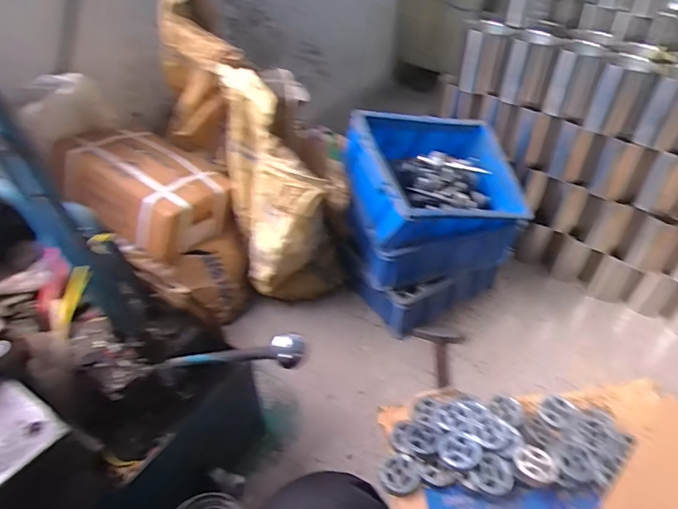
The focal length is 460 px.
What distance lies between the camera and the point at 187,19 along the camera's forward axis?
3.442 feet

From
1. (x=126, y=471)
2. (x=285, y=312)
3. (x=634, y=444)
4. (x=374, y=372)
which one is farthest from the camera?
(x=285, y=312)

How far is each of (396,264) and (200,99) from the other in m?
0.608

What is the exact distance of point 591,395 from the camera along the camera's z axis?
1091 millimetres

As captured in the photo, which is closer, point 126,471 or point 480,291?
point 126,471

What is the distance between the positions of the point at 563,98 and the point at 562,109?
1.10 inches

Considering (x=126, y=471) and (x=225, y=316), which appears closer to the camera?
(x=126, y=471)

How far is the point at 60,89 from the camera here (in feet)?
3.268

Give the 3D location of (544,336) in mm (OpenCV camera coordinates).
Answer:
(584, 234, 1272)

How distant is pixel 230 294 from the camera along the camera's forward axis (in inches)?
49.76

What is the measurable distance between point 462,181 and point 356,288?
0.418 meters

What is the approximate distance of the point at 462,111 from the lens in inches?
54.25

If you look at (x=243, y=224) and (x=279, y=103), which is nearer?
(x=279, y=103)

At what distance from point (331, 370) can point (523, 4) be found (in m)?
1.122

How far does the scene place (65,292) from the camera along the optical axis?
68.9 cm

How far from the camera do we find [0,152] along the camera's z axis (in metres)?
0.581

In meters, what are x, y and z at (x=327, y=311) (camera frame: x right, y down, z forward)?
(-0.029, 0.159, 1.301)

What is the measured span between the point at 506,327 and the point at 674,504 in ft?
1.739

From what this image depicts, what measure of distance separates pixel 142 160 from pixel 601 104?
1.174 meters

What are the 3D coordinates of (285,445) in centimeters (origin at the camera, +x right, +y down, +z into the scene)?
(-11.3, 41.0, 100.5)

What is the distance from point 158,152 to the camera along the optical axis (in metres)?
1.260

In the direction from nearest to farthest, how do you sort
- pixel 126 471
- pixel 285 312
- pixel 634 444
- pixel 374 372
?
pixel 126 471
pixel 634 444
pixel 374 372
pixel 285 312

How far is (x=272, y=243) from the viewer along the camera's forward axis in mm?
1086
